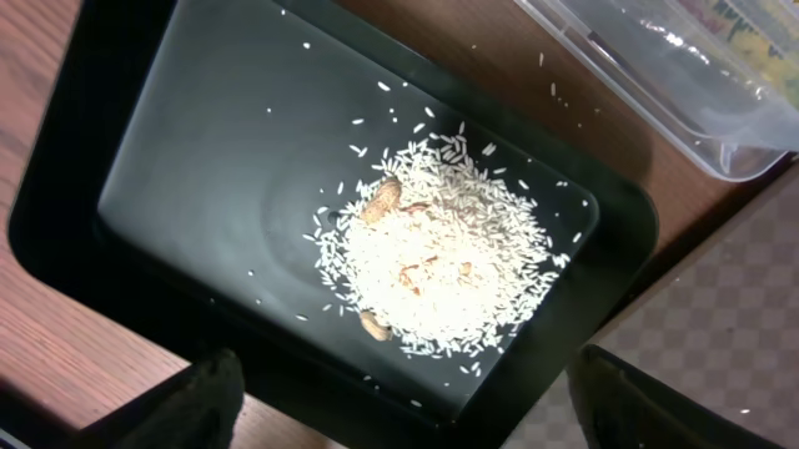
Prompt: How much distance separates the camera from the black tray seen at <220, 154>?
Response: That's 0.222 meters.

Prompt: How far is the black tray seen at <220, 154> laterally from where the fingertips are?
Response: About 0.100 meters left, I think.

Prompt: I'd like to know the vertical offset, gripper frame, from my fingers' line to the black tray seen at <220, 154>.
Response: Moving 0.010 meters up aligns it.

